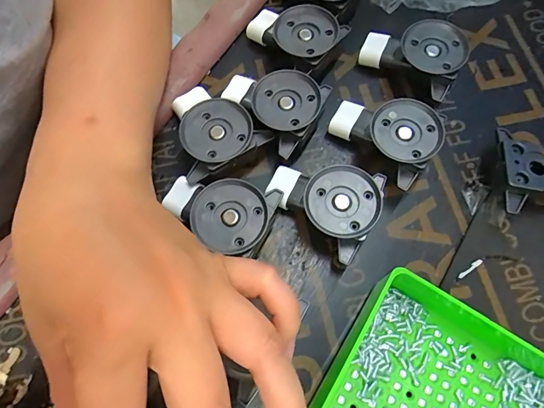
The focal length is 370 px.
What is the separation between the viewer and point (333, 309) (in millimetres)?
217

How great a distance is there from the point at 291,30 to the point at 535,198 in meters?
0.190

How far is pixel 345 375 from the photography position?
7.61 inches

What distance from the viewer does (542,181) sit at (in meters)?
0.215

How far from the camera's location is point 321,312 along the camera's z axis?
0.216 meters

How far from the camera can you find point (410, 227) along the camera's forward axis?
232 mm

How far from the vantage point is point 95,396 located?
11.8cm

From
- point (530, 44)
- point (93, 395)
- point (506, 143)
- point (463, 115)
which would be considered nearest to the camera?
point (93, 395)

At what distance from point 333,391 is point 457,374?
0.066 m

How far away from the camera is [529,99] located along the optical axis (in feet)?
0.869

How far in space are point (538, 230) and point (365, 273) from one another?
0.114 meters

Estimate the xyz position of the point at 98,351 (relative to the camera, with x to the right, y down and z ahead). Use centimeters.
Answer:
(-5.5, 4.6, 11.7)

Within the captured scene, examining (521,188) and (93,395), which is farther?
(521,188)

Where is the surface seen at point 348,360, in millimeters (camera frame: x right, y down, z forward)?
(40, 82, 195)

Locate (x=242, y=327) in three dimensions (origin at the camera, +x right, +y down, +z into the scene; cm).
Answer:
(-1.1, 4.6, 13.9)

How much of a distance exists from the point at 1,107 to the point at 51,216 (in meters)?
0.088

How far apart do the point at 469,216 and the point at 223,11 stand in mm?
220

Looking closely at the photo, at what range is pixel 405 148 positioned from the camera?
22.0 cm

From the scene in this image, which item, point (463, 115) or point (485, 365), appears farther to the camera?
point (463, 115)

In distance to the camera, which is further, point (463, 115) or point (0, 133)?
point (463, 115)

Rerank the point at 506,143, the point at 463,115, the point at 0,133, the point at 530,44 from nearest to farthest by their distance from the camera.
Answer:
the point at 0,133 < the point at 506,143 < the point at 463,115 < the point at 530,44

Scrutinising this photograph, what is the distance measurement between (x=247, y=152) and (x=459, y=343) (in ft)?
0.517

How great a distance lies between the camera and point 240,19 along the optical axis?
0.273 m
